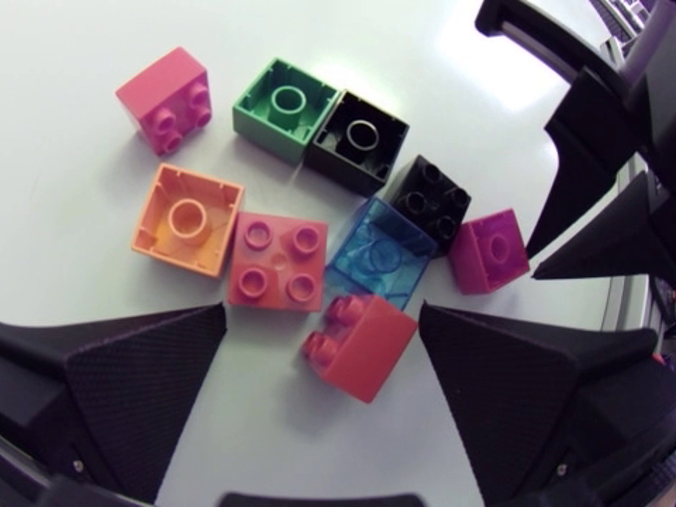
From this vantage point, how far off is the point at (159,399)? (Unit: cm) Approximately 6.6cm.
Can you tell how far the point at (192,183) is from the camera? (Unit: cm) The point at (192,183) sits about 9.8cm away.
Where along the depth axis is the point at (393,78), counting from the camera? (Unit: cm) I'd say 15.2cm.
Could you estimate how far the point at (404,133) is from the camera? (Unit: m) It's roughly 0.121m from the lens.
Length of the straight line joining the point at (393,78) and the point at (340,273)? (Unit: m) Estimated: 0.113m.
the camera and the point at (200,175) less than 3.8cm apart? No.
